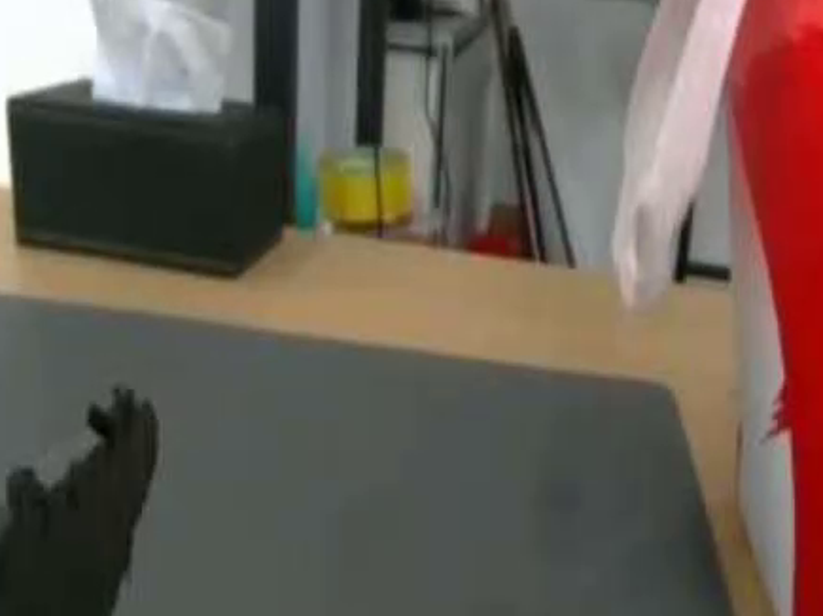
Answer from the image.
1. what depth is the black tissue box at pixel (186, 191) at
29.6 in
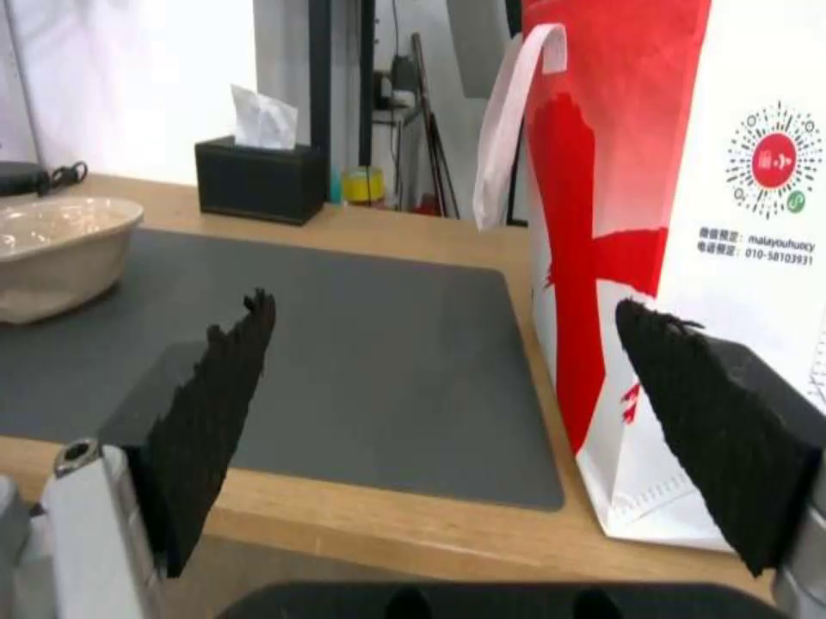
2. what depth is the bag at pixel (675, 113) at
9.1 in
